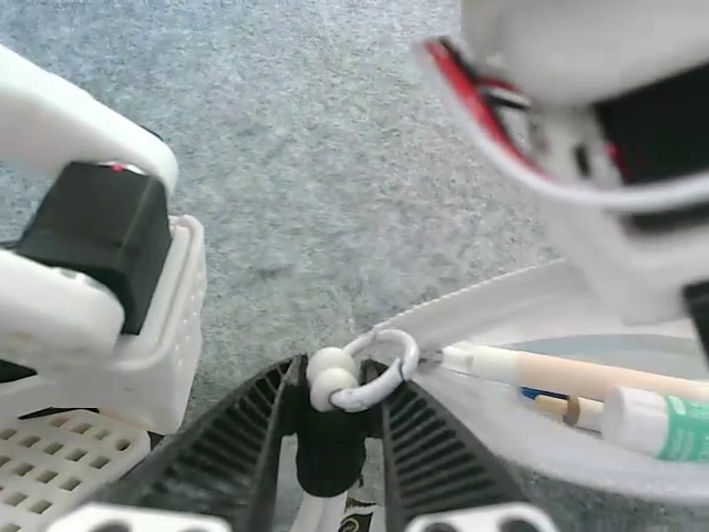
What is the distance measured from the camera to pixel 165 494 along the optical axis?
0.08m

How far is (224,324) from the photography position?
0.23m

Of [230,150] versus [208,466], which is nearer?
[208,466]

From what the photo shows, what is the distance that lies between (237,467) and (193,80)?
11.89 inches

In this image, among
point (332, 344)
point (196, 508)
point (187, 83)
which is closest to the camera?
point (196, 508)

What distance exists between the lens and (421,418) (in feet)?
0.34

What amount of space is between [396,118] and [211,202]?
0.496 ft

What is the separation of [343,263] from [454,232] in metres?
0.07

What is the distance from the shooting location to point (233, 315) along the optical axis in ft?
0.78

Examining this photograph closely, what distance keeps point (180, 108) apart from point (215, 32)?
88mm

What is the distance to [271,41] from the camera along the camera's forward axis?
0.38m

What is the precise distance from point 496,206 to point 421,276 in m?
0.08

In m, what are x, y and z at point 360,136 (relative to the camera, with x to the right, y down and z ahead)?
(-0.003, -0.087, 0.334)

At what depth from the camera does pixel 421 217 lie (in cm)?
29.1

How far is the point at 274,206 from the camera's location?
0.28 metres

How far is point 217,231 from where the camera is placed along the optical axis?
0.858ft

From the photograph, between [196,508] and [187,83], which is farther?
[187,83]

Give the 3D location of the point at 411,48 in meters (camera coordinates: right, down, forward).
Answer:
(0.041, -0.188, 0.432)

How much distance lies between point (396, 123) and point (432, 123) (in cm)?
2.6

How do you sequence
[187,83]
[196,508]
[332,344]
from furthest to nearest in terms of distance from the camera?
[187,83] → [332,344] → [196,508]

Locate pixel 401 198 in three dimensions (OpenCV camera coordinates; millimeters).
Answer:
(22, -40, 296)

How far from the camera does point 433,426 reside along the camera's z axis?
0.10 metres
